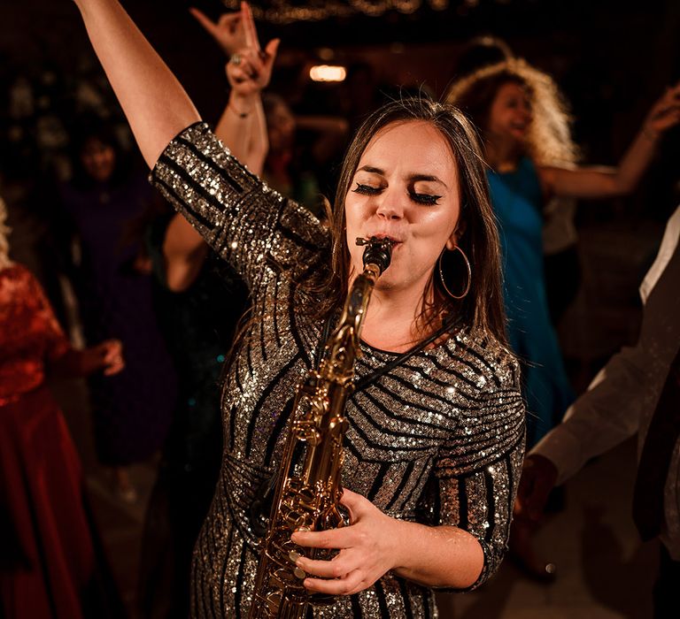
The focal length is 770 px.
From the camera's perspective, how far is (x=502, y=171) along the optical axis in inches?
105

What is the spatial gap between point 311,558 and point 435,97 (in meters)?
0.89

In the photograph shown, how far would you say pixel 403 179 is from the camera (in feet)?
3.65

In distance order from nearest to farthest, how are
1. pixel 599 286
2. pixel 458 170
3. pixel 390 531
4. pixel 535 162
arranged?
pixel 390 531 → pixel 458 170 → pixel 535 162 → pixel 599 286

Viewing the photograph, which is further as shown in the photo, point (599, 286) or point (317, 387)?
point (599, 286)

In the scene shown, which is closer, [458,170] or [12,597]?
[458,170]

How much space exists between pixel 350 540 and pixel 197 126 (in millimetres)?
737

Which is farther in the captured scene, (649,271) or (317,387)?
(649,271)

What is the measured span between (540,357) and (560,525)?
1.26m

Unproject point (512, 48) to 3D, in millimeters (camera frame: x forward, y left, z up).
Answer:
(8461, -1894, 2878)

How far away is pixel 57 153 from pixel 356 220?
388cm

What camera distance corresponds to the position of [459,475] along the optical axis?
1.13 metres

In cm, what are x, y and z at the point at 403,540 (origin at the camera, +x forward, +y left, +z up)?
(100, -8, -30)

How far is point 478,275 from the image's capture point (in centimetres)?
124

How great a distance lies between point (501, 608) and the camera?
276 cm

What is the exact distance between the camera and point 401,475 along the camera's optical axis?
3.74 feet

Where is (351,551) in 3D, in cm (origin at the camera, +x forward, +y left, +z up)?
(95, -1, -30)

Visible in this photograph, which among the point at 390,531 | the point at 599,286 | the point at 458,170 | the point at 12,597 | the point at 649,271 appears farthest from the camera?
the point at 599,286

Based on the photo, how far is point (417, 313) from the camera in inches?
47.9

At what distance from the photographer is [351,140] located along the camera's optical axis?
1279 millimetres

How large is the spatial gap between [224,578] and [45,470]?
1181 mm

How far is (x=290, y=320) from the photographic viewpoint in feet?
3.97

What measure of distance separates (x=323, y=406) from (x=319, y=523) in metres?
0.16
